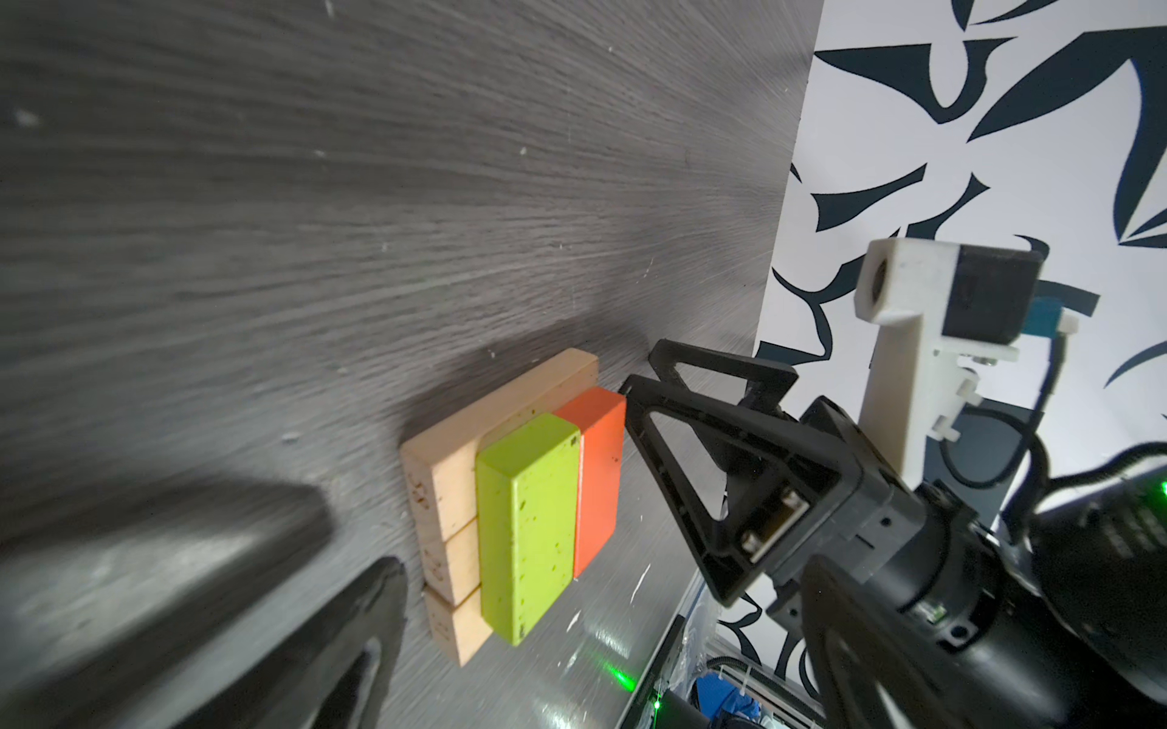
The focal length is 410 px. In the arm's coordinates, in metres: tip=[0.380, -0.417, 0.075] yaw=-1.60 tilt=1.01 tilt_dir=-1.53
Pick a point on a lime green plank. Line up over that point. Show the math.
Lime green plank: at (529, 469)
Where the gripper would land: (497, 526)
Offset right in the image: about 0.009 m
Offset up in the image: about 0.013 m
Image right, in the arm's axes = (cos(yaw), sin(yaw)) = (cos(-1.60), sin(-1.60)) = (-0.029, -1.000)
Image up, in the arm's axes = (-sin(yaw), cos(yaw)) = (1.000, -0.029)
Move = offset right * image right + offset up * image up = 0.009 * (-0.029, -1.000) + 0.013 * (1.000, -0.029) = (0.013, -0.009) m
Target = tip + move = (0.380, -0.417) + (0.013, -0.009) = (0.393, -0.426) m
Length of the move = sqrt(0.013^2 + (-0.009)^2) = 0.016 m
Already lined up (within 0.02 m)? 0.016 < 0.02, so yes
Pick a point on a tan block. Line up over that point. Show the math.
Tan block: at (459, 629)
Where the gripper would land: (497, 526)
Offset right in the image: about -0.009 m
Offset up in the image: about -0.037 m
Image right, in the arm's axes = (cos(yaw), sin(yaw)) = (cos(-1.60), sin(-1.60)) = (-0.029, -1.000)
Image up, in the arm's axes = (-sin(yaw), cos(yaw)) = (1.000, -0.029)
Move = offset right * image right + offset up * image up = -0.009 * (-0.029, -1.000) + (-0.037) * (1.000, -0.029) = (-0.037, 0.010) m
Target = tip + move = (0.380, -0.417) + (-0.037, 0.010) = (0.343, -0.407) m
Length of the move = sqrt((-0.037)^2 + 0.010^2) = 0.038 m
Already lined up (within 0.02 m)? 0.038 >= 0.02, so no
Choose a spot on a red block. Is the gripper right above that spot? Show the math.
Red block: at (593, 411)
Where the gripper would land: (497, 526)
Offset right in the image: about 0.045 m
Offset up in the image: about 0.010 m
Image right, in the arm's axes = (cos(yaw), sin(yaw)) = (cos(-1.60), sin(-1.60)) = (-0.029, -1.000)
Image up, in the arm's axes = (-sin(yaw), cos(yaw)) = (1.000, -0.029)
Move = offset right * image right + offset up * image up = 0.045 * (-0.029, -1.000) + 0.010 * (1.000, -0.029) = (0.009, -0.045) m
Target = tip + move = (0.380, -0.417) + (0.009, -0.045) = (0.389, -0.462) m
Length of the move = sqrt(0.009^2 + (-0.045)^2) = 0.046 m
Lined up (within 0.02 m)? 0.046 >= 0.02, so no
